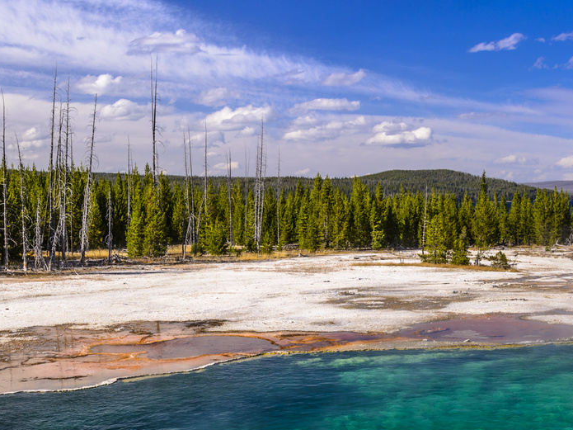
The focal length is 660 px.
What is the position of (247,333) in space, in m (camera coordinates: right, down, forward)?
(-1.42, 4.61, 24.95)

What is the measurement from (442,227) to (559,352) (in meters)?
49.3

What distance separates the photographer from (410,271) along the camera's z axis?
168 feet

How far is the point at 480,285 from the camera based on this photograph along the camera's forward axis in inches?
1609

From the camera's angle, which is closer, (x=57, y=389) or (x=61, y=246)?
(x=57, y=389)

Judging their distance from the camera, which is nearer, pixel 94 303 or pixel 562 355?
pixel 562 355

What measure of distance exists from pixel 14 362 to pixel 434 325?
15756 millimetres

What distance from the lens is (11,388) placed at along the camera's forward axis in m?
17.5

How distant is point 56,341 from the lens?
2321cm

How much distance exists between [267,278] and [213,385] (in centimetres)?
2694

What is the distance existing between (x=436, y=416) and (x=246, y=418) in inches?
186

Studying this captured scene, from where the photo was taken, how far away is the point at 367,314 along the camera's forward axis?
28889 mm

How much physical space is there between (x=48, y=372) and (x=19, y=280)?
25.9m

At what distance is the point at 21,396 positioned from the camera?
1691 centimetres

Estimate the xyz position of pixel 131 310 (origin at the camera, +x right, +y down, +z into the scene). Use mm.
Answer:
(-6988, 4486, 30328)

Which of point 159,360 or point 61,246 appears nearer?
point 159,360

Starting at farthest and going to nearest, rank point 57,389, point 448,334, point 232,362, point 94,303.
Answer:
point 94,303 → point 448,334 → point 232,362 → point 57,389

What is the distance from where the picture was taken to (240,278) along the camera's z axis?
4531 centimetres

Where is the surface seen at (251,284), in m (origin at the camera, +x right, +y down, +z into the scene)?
(-2.12, 4.51, 41.49)

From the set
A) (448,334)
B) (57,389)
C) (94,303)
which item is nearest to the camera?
(57,389)

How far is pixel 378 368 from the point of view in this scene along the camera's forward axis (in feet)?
66.4

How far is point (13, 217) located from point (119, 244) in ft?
75.6

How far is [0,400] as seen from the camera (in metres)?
16.5
